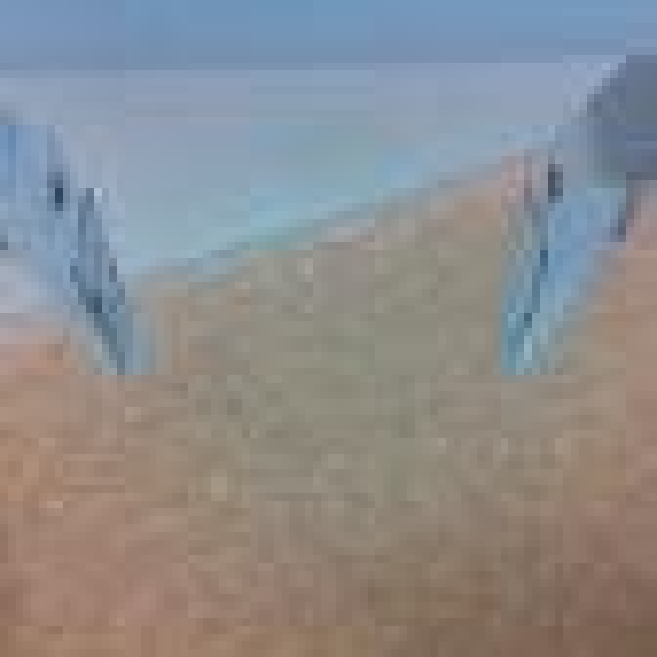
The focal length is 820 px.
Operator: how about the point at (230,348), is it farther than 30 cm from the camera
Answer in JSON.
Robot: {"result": true}
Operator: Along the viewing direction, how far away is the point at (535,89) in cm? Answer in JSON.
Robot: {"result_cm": 50.7}
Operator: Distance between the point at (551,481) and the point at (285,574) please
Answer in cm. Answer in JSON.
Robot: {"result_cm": 12.8}
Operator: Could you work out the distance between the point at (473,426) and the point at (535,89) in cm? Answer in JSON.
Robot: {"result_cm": 22.7}
